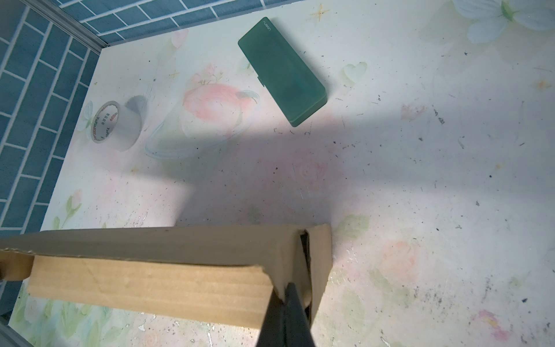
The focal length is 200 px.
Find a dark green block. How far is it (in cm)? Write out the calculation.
Pixel: (295, 88)
Endpoints: (263, 85), (299, 57)
Size in pixels = sqrt((299 - 263)**2 + (85 - 57)**2) = 46 px
Physical size ~ 7.0 cm
Distance from the camera = focal length * physical size / size in pixels = 200 * 7.0 / 46 = 30.4 cm
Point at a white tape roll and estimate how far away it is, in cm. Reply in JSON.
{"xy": [116, 127], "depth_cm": 40.2}
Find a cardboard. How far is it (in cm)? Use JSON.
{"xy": [205, 273], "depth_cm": 8.6}
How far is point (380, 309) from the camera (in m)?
0.231
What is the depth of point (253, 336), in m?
0.271
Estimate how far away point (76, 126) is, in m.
0.541
